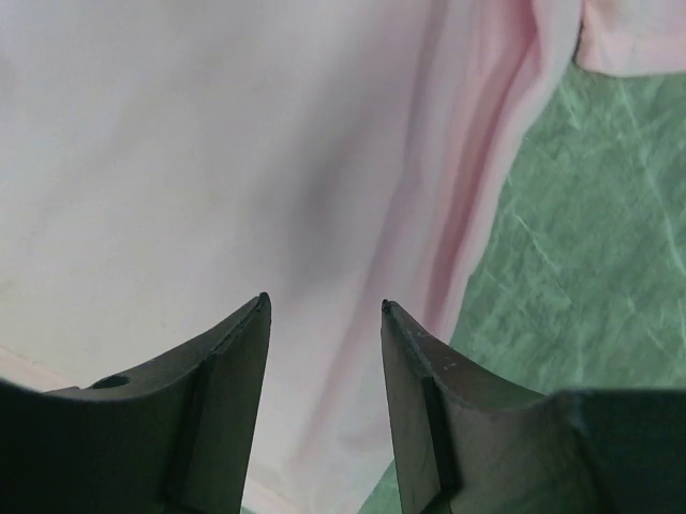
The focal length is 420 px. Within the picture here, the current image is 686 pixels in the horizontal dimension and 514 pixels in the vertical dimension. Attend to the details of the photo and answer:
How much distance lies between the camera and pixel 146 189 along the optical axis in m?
0.200

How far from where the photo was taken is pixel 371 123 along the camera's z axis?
0.204 m

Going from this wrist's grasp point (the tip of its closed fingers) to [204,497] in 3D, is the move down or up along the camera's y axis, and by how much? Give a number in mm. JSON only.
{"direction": "down", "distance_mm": 30}

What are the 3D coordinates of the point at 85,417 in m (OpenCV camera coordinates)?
(-0.028, 0.017, 0.045)

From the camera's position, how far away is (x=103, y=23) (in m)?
0.181

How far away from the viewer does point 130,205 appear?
0.201m

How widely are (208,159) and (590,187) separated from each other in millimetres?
200

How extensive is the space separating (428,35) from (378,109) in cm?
4.1

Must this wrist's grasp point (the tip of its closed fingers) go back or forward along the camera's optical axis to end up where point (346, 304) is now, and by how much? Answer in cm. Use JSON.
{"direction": "forward", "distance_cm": 7.7}

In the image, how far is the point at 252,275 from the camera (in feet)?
0.710

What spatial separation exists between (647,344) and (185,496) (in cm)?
28.0

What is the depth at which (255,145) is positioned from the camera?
0.201 metres

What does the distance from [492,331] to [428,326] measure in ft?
0.127

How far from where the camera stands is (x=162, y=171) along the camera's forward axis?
19.9 centimetres

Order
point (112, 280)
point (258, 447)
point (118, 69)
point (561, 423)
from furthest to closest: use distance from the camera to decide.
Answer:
point (258, 447)
point (112, 280)
point (118, 69)
point (561, 423)

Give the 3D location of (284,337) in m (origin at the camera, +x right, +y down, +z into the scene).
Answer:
(-0.031, 0.042, 0.227)

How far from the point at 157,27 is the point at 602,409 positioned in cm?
21.6

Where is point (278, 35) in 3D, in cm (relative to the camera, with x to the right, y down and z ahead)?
(-2.9, -10.2, 19.0)

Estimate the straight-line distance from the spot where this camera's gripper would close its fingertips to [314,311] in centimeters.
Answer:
7.7

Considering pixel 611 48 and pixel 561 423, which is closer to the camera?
pixel 561 423

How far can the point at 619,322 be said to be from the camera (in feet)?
0.814

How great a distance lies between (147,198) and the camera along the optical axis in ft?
0.661

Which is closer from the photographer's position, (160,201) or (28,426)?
(28,426)

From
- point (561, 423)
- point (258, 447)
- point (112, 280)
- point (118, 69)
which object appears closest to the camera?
point (561, 423)

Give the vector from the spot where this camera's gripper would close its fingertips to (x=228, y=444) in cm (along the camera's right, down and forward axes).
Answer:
(-2.1, 2.6, -5.1)

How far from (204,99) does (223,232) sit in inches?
2.50

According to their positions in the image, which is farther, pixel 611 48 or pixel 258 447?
pixel 258 447
